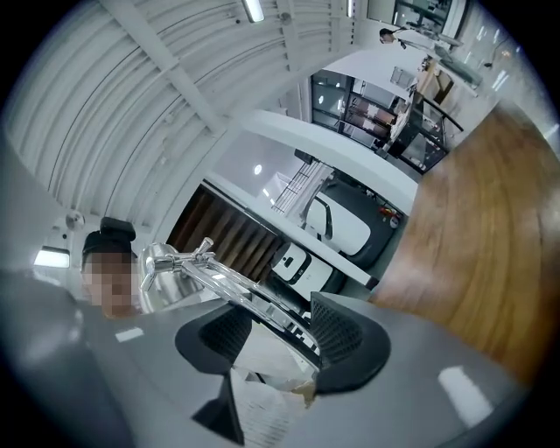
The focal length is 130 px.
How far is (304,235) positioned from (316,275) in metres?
0.800

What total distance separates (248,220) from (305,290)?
159.0cm

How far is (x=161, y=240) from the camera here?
5.012 ft

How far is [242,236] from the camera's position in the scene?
8.602 ft

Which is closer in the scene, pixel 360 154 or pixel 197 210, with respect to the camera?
pixel 360 154

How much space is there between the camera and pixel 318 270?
5.592 ft

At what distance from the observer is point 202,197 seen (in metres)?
1.871

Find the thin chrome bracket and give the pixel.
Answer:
(237,285)

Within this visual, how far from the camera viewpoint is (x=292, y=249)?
75.79 inches

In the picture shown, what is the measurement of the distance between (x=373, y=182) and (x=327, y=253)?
0.806 m

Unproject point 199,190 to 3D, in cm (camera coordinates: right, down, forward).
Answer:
(-124.1, -52.6, 178.9)

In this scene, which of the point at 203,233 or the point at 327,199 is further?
the point at 203,233

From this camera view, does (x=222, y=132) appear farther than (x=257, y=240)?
No

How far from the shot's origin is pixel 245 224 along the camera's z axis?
8.363 feet

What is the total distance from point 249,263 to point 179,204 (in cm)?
185.1

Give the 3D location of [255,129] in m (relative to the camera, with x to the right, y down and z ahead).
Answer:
(-0.331, -1.240, 1.473)

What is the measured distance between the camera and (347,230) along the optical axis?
134.8 centimetres

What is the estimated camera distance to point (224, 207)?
220.3cm
